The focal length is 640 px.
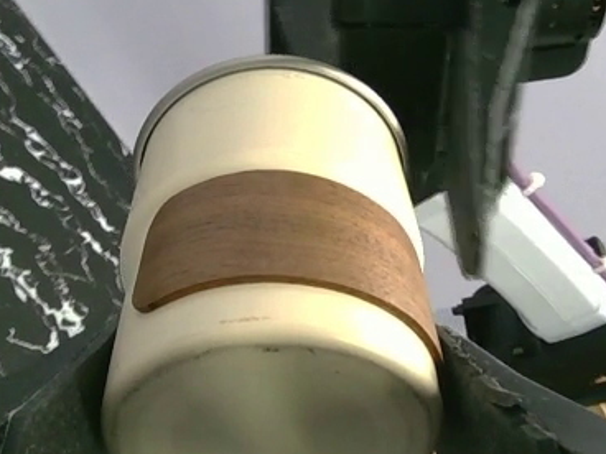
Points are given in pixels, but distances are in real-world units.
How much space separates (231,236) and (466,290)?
792 millimetres

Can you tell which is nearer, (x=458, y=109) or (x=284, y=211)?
(x=284, y=211)

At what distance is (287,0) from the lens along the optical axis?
192 mm

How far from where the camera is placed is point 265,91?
14.9cm

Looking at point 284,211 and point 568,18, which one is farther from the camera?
point 568,18

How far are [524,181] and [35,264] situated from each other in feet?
1.490

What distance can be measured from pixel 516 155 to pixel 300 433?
676mm

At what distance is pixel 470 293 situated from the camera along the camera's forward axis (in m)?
0.865

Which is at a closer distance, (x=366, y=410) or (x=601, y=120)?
(x=366, y=410)

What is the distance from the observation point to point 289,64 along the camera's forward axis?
156 millimetres

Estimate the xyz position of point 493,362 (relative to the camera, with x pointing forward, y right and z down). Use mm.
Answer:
(114, 34, 24)

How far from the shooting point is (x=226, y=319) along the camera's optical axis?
102mm

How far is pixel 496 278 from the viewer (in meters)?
0.423

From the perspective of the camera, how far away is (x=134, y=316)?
0.115 m

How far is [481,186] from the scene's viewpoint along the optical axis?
16.6 centimetres

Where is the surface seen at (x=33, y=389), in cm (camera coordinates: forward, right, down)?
(9.4, -4.0, 2.4)

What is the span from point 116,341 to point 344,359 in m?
0.043

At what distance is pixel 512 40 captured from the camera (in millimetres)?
179

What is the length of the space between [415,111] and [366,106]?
0.068 metres

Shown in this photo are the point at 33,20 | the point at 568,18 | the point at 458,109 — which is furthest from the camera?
the point at 33,20

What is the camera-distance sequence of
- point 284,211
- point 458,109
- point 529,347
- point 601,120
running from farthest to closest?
point 601,120 > point 529,347 > point 458,109 > point 284,211

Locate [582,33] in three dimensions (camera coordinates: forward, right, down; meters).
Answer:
(0.288, 0.123, -0.085)

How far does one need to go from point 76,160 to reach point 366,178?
64.3 cm
